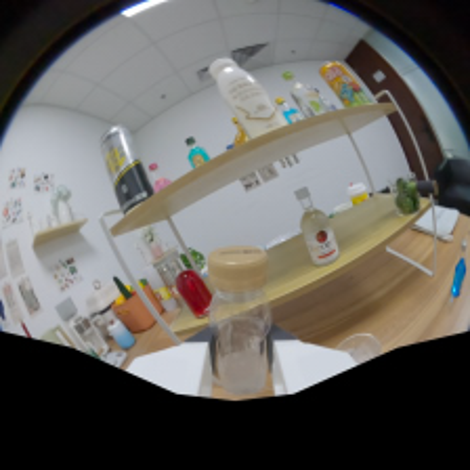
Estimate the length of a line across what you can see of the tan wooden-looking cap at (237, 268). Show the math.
True size: about 2.9 cm
Opposite edges: (208, 268), (265, 268)
Size in pixels = 265 - 208 = 57 px
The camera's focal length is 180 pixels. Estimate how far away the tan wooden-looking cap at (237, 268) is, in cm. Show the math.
Distance from the camera = focal length * true size / size in pixels = 180 * 2.9 / 57 = 9.2 cm
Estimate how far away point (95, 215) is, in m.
0.981
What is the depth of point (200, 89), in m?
1.706
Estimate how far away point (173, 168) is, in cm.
199.8
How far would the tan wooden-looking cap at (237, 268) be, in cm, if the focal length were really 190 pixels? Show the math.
Distance from the camera = focal length * true size / size in pixels = 190 * 2.9 / 57 = 9.7 cm
